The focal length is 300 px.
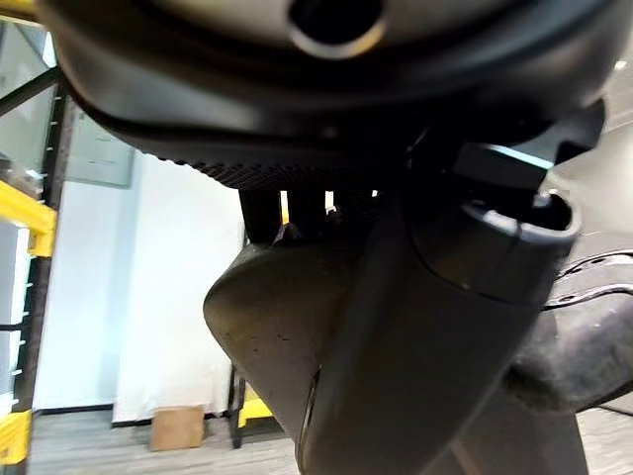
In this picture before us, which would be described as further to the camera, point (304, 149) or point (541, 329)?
point (541, 329)

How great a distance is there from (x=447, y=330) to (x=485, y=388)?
0.72 inches

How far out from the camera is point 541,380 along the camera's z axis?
0.283 feet

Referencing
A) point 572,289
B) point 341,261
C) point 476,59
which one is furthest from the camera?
point 572,289

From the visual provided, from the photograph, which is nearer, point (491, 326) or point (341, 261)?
point (491, 326)

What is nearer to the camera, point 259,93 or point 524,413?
point 259,93

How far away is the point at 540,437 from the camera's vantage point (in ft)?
0.34

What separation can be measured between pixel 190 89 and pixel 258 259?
0.195 ft

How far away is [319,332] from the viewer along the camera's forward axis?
0.09 metres

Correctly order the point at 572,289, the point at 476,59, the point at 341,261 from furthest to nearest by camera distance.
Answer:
the point at 572,289
the point at 341,261
the point at 476,59

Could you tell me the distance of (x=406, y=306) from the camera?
6.3 centimetres

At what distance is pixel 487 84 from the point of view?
0.145 feet

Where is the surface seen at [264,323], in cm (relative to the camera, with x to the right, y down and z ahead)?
(-2.1, 2.4, 10.0)

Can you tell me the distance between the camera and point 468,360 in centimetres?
6.4

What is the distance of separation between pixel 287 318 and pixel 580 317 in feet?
0.32

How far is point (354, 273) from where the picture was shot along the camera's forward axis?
0.257ft

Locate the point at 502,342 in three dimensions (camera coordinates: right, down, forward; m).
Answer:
(0.036, 0.019, 0.061)

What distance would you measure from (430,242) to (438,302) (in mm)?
13

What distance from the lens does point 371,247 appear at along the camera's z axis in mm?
68

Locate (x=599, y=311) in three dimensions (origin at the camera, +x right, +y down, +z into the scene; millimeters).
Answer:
(92, 20, 101)

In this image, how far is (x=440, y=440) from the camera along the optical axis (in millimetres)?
76

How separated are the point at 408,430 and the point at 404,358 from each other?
0.02 meters

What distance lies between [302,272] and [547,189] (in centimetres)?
6.4
